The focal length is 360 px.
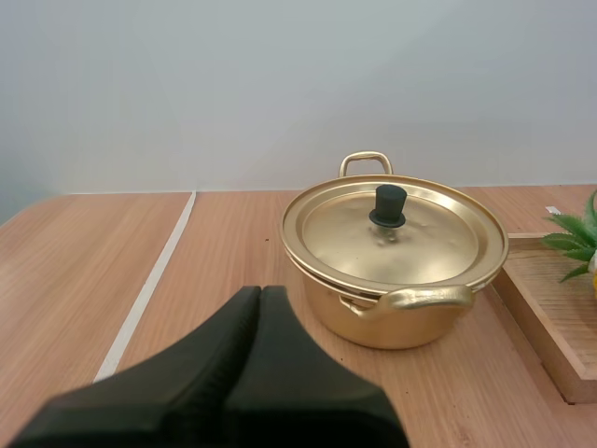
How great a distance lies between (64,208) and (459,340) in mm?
487

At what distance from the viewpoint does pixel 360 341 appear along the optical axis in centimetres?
26.9

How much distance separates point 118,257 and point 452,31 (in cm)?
43.8

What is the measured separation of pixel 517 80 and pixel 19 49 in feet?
1.89

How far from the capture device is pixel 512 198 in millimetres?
477

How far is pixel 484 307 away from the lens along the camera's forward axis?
12.27 inches

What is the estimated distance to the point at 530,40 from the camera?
0.41 m

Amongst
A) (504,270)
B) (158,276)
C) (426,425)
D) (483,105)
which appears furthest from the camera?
(483,105)

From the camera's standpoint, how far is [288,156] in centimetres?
47.8

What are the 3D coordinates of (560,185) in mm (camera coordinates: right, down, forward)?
(357, -53, 502)

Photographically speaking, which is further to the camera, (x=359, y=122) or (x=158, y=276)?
(x=359, y=122)

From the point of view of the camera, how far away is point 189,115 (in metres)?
0.45

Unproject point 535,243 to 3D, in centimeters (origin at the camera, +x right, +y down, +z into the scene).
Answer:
(22.8, 2.0, 35.5)

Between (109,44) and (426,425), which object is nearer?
(426,425)

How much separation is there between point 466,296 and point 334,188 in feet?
0.58

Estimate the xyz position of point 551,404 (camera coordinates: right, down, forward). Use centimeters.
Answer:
(16.2, 11.9, 23.6)

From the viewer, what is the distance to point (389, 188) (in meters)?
0.28

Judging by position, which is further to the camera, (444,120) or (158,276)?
(444,120)

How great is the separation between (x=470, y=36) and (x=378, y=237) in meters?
0.29

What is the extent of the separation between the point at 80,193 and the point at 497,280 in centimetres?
52.8

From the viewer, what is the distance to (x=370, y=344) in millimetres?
268

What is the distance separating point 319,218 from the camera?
0.30 m

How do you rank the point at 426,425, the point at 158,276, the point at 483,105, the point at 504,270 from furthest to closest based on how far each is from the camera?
the point at 483,105 > the point at 158,276 > the point at 504,270 > the point at 426,425
